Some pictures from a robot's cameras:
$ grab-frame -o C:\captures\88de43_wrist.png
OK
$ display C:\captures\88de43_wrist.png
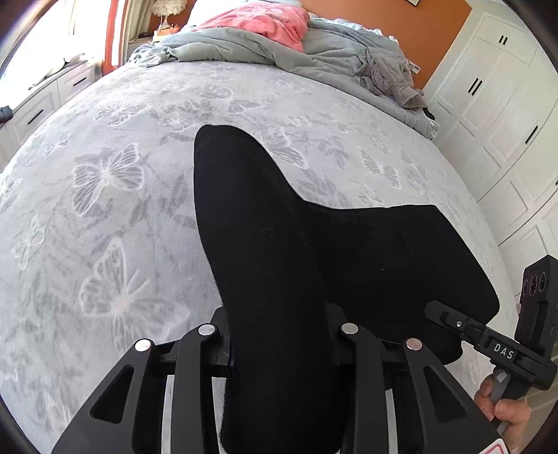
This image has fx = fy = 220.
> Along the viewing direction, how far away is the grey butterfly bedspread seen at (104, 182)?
Roughly 209 mm from the viewpoint.
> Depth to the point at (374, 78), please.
918 mm.
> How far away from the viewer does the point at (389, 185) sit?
Its depth is about 429 mm.
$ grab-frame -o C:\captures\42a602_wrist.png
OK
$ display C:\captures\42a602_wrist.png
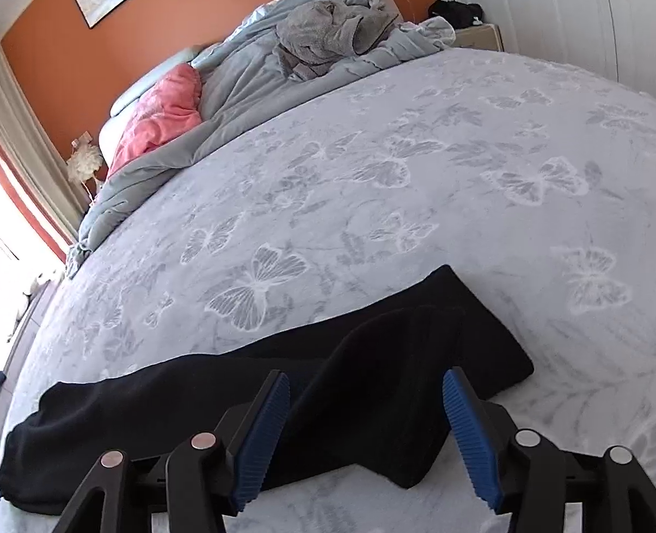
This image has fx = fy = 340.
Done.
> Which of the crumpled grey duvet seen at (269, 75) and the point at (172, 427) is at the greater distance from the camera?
The crumpled grey duvet seen at (269, 75).
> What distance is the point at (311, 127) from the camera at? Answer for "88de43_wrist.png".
The depth is 456 mm.
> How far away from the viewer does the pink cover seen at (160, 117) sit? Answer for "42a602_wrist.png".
The camera is 1134 mm from the pink cover seen at (160, 117).
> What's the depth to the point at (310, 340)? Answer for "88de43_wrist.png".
That's 73 mm.
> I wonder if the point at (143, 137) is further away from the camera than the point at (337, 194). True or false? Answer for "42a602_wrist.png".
true
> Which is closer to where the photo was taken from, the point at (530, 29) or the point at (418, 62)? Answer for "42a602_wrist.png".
It looks like the point at (418, 62) is nearer.
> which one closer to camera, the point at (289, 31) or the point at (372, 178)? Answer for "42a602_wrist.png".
It's the point at (372, 178).
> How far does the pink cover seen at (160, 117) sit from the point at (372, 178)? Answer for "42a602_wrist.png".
Best guess: 1116 mm.
